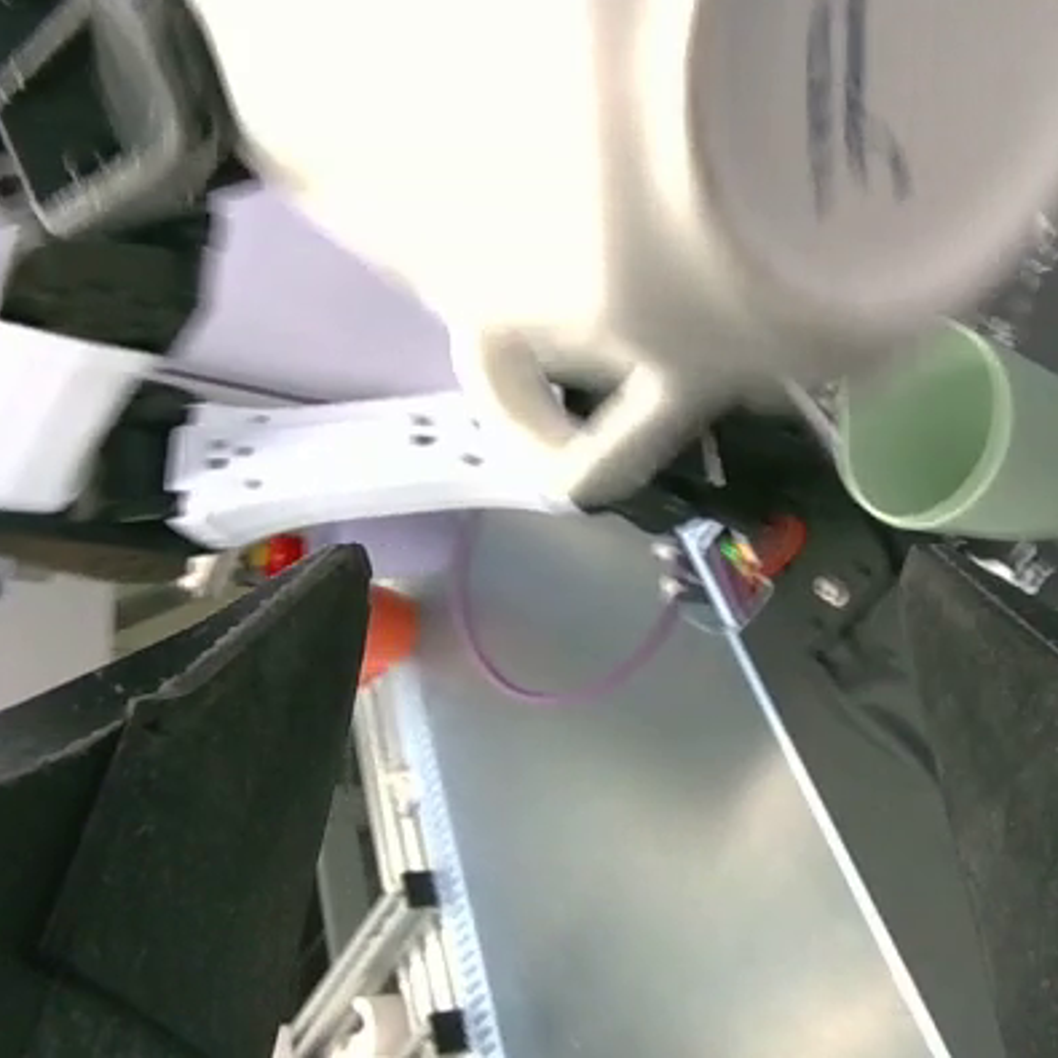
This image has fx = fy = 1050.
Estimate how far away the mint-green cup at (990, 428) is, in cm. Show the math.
Actual span ≈ 7.1 cm
Edge pixels: (937, 531), (1026, 359)
Span in the image = √((1026 − 937)² + (531 − 359)²) = 194 px
Depth = focal length × actual span ÷ span in the image = 1050 × 7.1 ÷ 194 = 38.4 cm
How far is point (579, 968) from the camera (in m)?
0.65
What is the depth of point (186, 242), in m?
0.31
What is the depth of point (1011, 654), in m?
0.10
